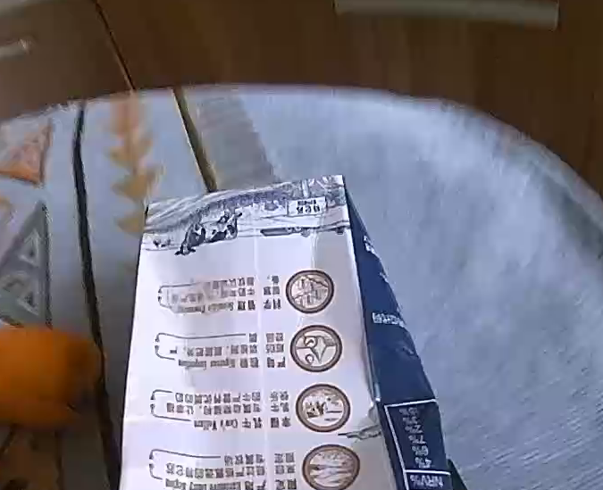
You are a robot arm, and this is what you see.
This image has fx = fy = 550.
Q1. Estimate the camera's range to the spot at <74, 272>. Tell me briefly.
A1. Roughly 8.5 inches.

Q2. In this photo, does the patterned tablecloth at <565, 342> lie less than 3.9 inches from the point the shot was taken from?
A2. nope

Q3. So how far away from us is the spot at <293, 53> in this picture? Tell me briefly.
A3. Roughly 15.7 inches from the viewpoint.

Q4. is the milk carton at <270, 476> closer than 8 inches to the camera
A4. yep

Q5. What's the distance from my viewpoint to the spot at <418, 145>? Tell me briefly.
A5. 8.8 inches or so.

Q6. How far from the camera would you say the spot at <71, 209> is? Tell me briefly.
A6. Maybe 9.6 inches.

